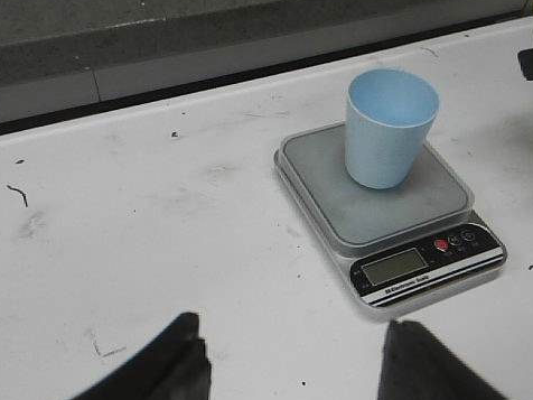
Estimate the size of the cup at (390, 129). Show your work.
Physical span ≈ 10.0 cm
Edges: (385, 188), (396, 70)
Span in pixels = √((396 - 385)² + (188 - 70)²) = 119 px
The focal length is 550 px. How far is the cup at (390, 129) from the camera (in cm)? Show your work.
Distance from the camera = focal length · physical span / span in pixels = 550 · 10.0 / 119 = 46.2 cm
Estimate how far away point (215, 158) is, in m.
0.553
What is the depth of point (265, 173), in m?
0.546
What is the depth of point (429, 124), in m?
0.428
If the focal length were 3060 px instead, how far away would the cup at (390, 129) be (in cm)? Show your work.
Distance from the camera = focal length · physical span / span in pixels = 3060 · 10.0 / 119 = 257.1 cm
